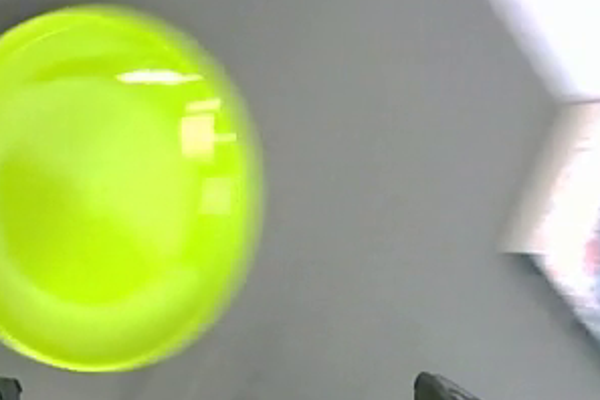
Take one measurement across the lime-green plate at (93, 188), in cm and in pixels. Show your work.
Real span: about 15.4 cm
Edges: (92, 7), (92, 370)
Span in pixels = 370 - 7 = 363 px
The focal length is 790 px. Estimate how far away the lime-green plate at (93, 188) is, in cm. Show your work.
Depth = focal length * real span / span in pixels = 790 * 15.4 / 363 = 33.5 cm
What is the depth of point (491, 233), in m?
0.519
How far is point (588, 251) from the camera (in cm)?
54.6
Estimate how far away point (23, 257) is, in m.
0.330
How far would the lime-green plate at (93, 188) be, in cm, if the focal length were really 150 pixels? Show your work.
Depth = focal length * real span / span in pixels = 150 * 15.4 / 363 = 6.4 cm
